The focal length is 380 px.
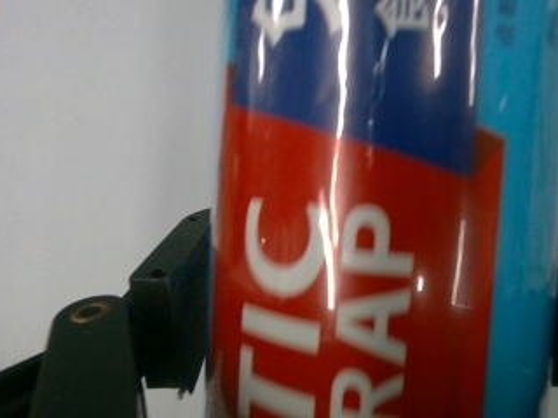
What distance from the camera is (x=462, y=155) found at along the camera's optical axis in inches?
2.10

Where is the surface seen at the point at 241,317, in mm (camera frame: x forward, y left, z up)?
(62, 6, -18)

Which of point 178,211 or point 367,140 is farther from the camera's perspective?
point 178,211

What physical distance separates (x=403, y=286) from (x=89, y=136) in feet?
0.936

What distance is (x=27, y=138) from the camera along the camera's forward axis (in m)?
0.312

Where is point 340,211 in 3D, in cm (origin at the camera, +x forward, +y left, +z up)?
(5.5, -0.9, 0.0)

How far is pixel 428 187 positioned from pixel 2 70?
39.1cm

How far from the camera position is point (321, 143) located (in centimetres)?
5.5

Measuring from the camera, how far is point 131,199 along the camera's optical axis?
0.264 metres

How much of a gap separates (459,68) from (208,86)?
215 mm

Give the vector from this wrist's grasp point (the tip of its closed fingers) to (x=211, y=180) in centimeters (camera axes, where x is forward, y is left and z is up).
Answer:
(12.7, 6.0, 2.5)

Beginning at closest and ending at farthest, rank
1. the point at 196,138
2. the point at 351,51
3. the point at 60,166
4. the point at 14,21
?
the point at 351,51
the point at 196,138
the point at 60,166
the point at 14,21

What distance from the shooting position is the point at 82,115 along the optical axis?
0.290 m

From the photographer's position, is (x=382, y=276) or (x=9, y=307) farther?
(x=9, y=307)

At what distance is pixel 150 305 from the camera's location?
0.241 ft

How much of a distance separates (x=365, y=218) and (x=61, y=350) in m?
0.051

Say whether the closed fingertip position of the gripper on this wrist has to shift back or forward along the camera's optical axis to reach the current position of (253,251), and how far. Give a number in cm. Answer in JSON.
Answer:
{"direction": "back", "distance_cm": 5.2}

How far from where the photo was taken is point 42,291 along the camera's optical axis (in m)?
0.289

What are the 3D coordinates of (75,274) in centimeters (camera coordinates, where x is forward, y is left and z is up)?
(27.7, 14.2, -4.6)

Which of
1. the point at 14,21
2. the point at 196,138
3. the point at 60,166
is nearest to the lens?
the point at 196,138

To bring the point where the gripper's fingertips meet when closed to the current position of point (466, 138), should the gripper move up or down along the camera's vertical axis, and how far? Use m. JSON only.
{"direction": "up", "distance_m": 0.018}

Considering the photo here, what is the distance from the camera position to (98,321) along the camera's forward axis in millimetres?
67

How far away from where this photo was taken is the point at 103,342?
63 millimetres

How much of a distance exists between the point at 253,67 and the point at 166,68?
0.226 metres

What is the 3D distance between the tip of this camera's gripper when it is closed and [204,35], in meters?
0.197

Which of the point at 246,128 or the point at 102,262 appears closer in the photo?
the point at 246,128

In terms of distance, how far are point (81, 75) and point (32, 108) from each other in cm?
5.4
